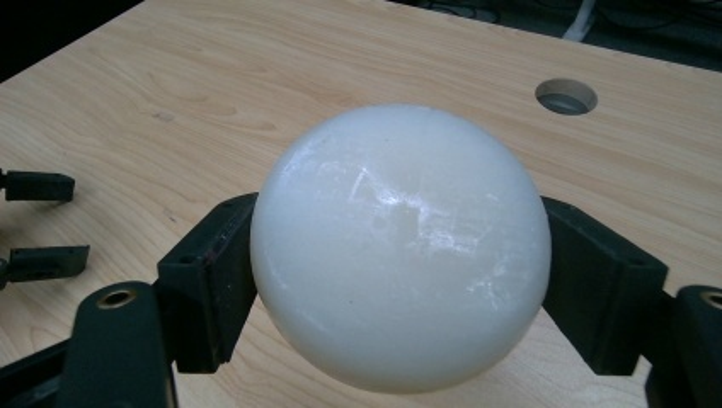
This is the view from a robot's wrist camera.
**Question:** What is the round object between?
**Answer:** The two black gripper fingers.

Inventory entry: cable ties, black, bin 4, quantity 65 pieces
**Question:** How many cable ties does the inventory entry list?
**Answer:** The entry lists 65 pieces.

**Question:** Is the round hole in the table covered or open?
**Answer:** The hole in the table is open.

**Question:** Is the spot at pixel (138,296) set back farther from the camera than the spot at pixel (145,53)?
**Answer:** No.

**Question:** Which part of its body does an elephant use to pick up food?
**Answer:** Its trunk.

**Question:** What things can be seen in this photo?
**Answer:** There is a white ball, black gripper fingers, a wooden table with a round hole, and some cables in the background.

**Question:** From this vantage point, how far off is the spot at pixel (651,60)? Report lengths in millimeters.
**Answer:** 339 mm.

